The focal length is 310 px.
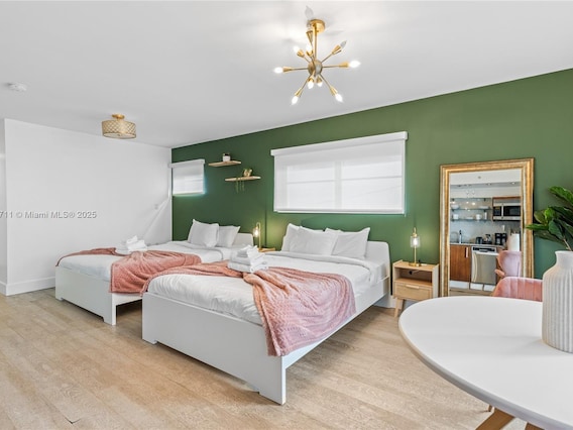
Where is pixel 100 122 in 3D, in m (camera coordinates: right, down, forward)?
(-2.73, -1.36, 4.57)

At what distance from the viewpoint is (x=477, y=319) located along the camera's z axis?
49.2 inches

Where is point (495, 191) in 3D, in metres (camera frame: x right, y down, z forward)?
(2.16, -0.24, 3.17)

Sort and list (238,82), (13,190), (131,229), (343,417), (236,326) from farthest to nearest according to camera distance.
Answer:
(131,229), (13,190), (238,82), (236,326), (343,417)

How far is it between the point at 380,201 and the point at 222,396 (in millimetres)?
2825

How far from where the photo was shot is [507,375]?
0.86 metres

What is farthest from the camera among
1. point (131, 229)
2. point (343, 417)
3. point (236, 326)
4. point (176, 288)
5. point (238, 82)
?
point (131, 229)

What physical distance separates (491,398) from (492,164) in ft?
10.0

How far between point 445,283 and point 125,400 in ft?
10.5

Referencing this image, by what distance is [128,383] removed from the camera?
2.23 meters

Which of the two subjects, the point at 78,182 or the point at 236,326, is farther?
the point at 78,182

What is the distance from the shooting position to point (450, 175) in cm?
342

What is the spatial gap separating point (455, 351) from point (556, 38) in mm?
2712

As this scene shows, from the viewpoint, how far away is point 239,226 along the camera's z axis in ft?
17.5

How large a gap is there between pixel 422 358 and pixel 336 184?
3417 millimetres

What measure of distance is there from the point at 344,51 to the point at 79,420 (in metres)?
3.15

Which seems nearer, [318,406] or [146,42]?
[318,406]

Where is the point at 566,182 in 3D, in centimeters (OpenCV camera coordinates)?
(262, -31, 286)

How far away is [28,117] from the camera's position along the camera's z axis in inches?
168

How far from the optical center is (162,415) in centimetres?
189

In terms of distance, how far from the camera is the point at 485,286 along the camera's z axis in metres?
3.19

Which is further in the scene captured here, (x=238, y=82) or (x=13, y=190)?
(x=13, y=190)

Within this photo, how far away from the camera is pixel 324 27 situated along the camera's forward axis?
2159mm
